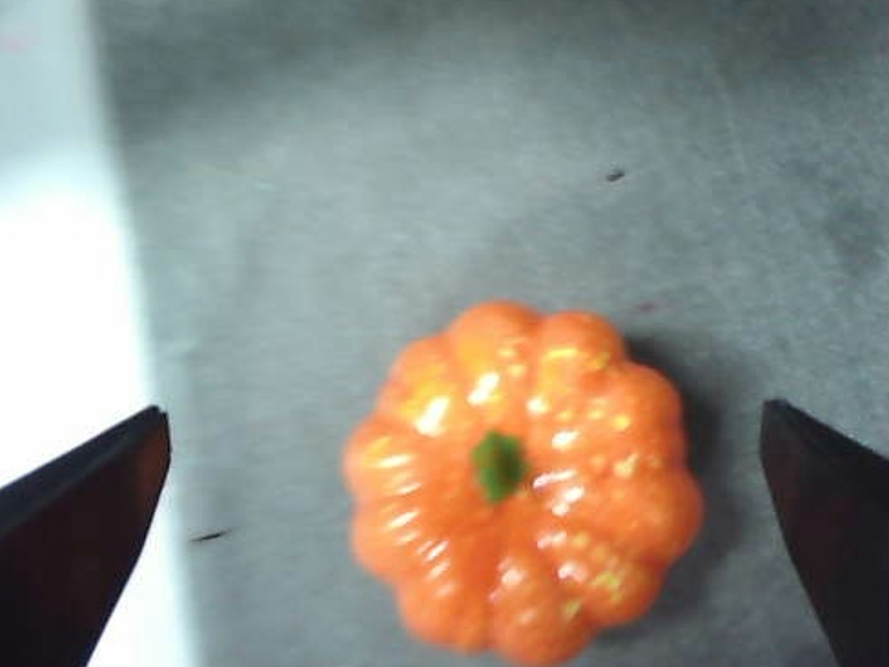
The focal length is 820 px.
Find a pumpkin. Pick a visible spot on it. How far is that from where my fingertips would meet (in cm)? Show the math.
Where the fingertips would meet: pixel (471, 429), depth ≈ 12.3 cm
Pumpkin: pixel (520, 483), depth ≈ 18.1 cm
Ahead = object depth - fingertip depth = 18.1 - 12.3 = 5.8 cm
Right of the fingertips ≈ 1.1 cm
Down from the fingertips ≈ 2.6 cm
Distance = sqrt(ahead^2 + right^2 + down^2) = sqrt(5.8^2 + 1.1^2 + 2.6^2) = 6.5 cm
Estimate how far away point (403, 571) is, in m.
0.18
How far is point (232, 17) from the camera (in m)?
0.30
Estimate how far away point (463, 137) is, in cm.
26.4
